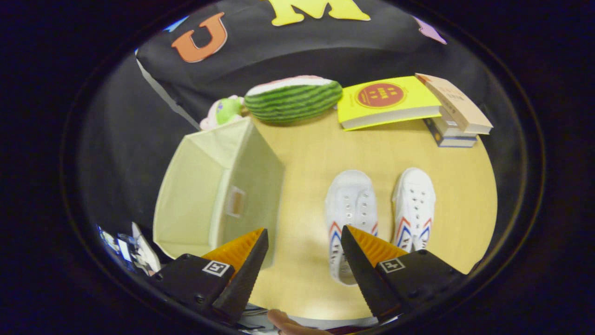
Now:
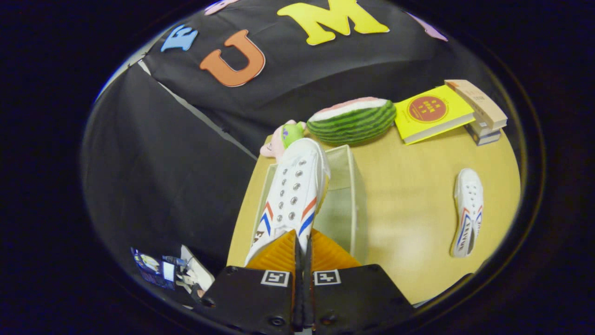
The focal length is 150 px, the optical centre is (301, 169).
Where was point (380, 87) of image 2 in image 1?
[340, 71]
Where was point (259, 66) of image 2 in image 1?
[219, 43]
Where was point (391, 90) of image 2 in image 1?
[352, 76]
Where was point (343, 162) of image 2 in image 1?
[246, 138]
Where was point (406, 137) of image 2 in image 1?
[343, 121]
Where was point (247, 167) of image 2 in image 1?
hidden
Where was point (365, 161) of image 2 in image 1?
[292, 143]
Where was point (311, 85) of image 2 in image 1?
[263, 63]
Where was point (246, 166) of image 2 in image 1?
hidden
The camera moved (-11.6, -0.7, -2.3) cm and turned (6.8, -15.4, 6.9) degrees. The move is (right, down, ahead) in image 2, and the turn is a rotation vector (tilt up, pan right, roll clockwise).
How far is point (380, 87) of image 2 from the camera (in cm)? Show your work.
In image 1: (340, 71)
Lens distortion: too large to triangulate
Estimated depth: about 44.1 cm
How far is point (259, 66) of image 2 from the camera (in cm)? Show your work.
In image 1: (219, 43)
Lens distortion: too large to triangulate
Estimated depth: about 46.8 cm
